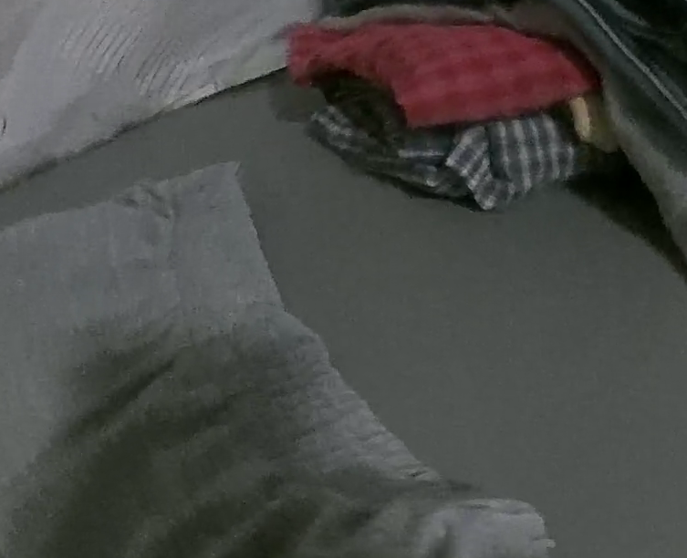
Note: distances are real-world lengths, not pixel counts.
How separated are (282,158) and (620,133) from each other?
0.21 m

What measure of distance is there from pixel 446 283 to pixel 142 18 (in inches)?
13.33

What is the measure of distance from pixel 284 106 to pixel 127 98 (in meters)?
0.13

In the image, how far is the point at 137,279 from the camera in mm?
271

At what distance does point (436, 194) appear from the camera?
1.101 feet

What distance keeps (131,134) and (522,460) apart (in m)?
0.41

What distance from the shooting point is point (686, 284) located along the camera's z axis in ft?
0.85

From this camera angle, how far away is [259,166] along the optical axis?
1.348ft

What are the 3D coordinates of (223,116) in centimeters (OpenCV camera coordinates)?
(-8.9, -12.4, 49.1)

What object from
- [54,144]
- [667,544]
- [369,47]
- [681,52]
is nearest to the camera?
[667,544]

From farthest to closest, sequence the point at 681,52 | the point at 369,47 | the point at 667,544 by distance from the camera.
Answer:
the point at 369,47 > the point at 681,52 > the point at 667,544

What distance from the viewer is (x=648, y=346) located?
23.6 cm

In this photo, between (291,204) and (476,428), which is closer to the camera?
(476,428)

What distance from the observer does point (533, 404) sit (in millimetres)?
226

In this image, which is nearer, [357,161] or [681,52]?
[681,52]

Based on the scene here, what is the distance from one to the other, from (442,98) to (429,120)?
0.036 feet

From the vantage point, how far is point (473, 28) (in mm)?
305

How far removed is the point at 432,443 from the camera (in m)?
0.22

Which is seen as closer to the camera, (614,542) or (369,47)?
(614,542)

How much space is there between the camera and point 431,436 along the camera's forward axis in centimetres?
22.5

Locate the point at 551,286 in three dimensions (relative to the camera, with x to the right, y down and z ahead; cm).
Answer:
(8.5, 0.1, 27.1)

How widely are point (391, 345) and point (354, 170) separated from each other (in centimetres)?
14.2

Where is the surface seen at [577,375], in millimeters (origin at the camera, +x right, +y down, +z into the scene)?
(84, 33, 232)
